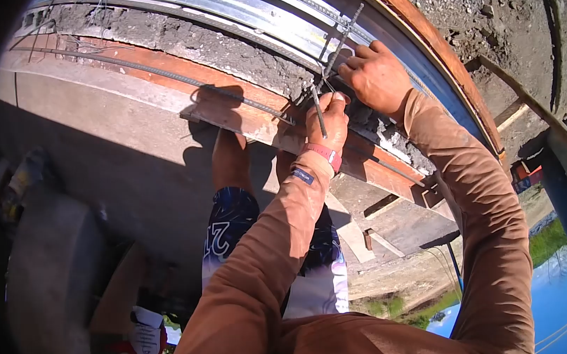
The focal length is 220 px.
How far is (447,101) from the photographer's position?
402 millimetres

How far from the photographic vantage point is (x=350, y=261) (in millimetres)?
2300

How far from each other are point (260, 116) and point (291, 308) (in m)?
0.433

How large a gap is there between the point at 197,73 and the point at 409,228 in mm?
2068

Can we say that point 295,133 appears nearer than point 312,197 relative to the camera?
No

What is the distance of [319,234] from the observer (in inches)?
20.95

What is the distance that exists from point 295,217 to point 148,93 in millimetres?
384

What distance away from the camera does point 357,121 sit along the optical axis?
1.442ft

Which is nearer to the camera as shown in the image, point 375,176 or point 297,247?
point 297,247

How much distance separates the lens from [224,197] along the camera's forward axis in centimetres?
47.5

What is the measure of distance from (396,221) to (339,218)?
0.578 meters

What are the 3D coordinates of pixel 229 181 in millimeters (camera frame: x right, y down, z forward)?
(-132, 9, 514)

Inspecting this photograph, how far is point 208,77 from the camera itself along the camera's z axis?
0.393 m

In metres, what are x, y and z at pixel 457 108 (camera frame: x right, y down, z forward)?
(0.444, -0.188, 0.408)

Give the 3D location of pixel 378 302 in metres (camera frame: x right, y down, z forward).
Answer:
(3.403, 4.626, 6.423)

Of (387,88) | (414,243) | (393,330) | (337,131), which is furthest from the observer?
(414,243)

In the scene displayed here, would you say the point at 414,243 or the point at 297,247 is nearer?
the point at 297,247

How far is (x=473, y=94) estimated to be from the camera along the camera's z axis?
315 millimetres

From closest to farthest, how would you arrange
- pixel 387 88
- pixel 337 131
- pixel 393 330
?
pixel 393 330
pixel 387 88
pixel 337 131

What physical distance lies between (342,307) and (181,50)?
657 mm

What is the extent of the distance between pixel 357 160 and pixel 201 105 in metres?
0.402

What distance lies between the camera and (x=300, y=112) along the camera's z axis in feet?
1.405

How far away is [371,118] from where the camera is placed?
44.5 centimetres
